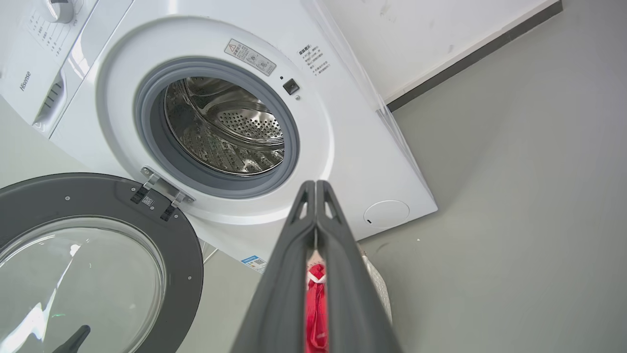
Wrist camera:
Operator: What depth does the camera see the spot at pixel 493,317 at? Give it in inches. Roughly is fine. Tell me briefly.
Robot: 17 in or so.
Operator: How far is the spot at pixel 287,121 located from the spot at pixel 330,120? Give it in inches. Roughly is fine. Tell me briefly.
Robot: 3 in
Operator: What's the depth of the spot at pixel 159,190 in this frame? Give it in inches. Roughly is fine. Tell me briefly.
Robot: The spot at pixel 159,190 sits about 23 in away.
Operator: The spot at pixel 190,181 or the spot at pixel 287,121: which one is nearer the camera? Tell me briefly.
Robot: Looks like the spot at pixel 287,121.
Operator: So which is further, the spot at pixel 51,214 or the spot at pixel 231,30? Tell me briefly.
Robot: The spot at pixel 51,214 is the more distant one.
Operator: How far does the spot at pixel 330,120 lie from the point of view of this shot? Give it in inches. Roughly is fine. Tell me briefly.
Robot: 17 in from the camera.
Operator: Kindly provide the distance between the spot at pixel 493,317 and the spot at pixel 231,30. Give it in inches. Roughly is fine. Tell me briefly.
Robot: It's about 26 in.
